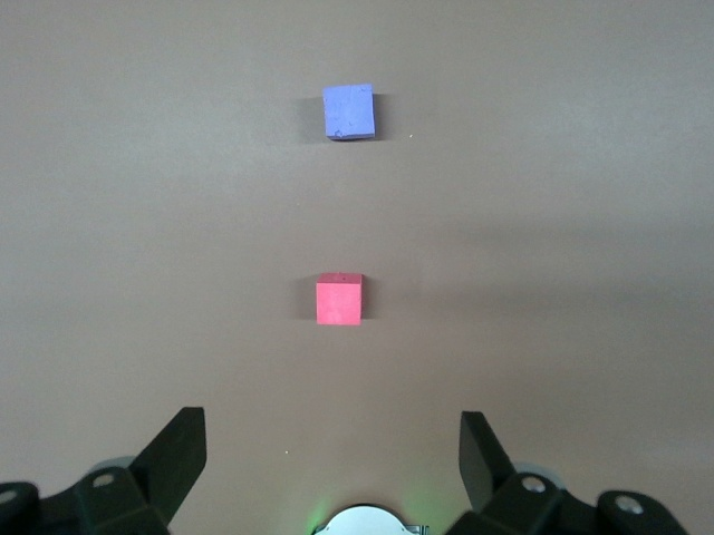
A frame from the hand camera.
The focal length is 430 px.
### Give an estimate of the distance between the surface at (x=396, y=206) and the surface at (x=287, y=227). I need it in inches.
The distance is about 6.3 in.

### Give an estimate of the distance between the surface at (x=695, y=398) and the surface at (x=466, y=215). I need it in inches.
The distance is about 18.3 in.

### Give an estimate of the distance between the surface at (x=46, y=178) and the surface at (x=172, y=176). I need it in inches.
The distance is about 7.3 in.

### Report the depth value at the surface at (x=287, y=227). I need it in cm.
Its depth is about 62.5 cm.

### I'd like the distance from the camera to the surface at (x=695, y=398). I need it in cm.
Maybe 66.6 cm.

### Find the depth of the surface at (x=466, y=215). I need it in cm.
It's 61.7 cm away.

